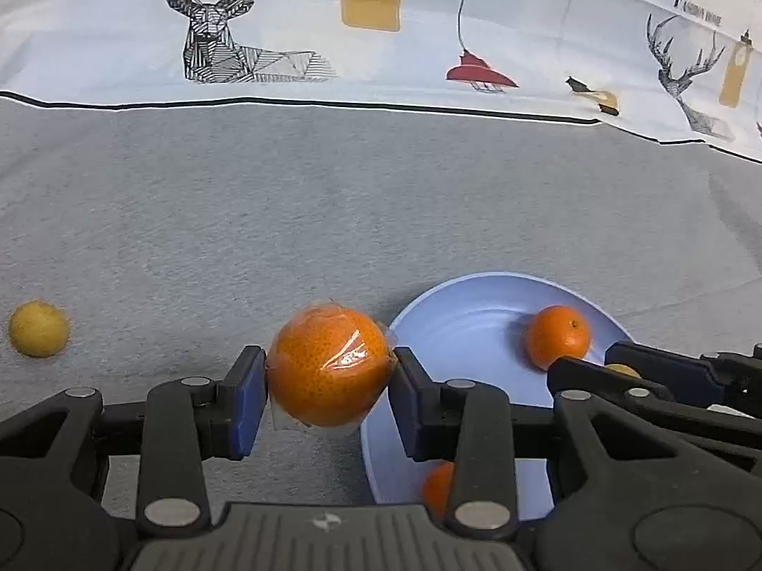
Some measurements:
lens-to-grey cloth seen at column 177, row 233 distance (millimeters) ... 302
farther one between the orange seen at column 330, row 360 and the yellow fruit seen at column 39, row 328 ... yellow fruit
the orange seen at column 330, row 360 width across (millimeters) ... 34
